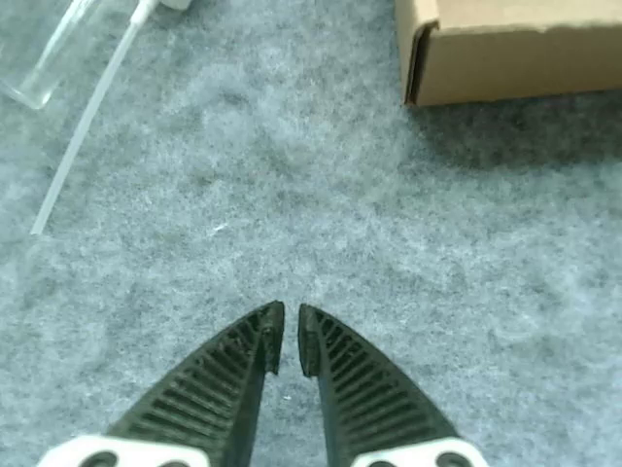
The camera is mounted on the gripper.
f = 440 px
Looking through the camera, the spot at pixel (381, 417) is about 0.084m away.
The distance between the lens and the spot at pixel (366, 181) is 0.146m.
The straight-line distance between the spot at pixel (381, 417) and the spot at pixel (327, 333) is 0.033m.
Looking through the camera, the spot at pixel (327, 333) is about 0.114m away.
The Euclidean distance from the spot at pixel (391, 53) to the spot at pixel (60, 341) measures 0.149m.
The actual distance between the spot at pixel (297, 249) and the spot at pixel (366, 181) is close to 0.032m.
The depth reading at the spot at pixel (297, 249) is 0.144m.
